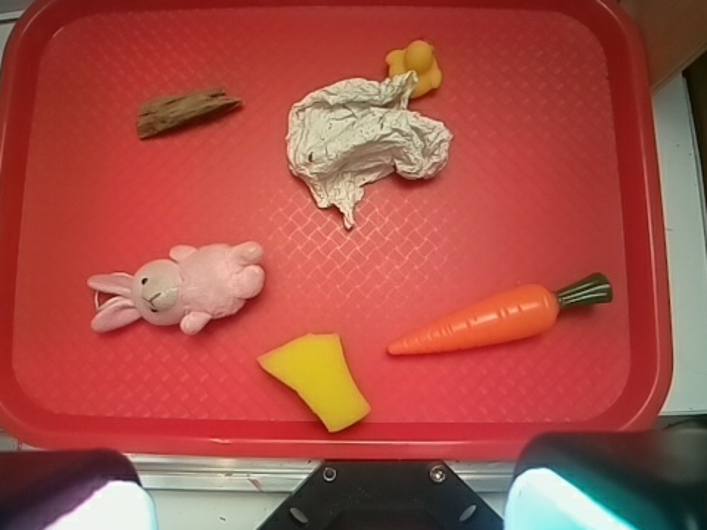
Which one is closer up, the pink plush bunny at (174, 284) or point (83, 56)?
pink plush bunny at (174, 284)
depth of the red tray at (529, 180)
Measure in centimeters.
30.8
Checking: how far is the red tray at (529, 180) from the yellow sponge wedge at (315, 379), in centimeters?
17.7
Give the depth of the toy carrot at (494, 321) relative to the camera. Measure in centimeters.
27.2
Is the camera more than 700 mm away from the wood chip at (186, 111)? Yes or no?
No.
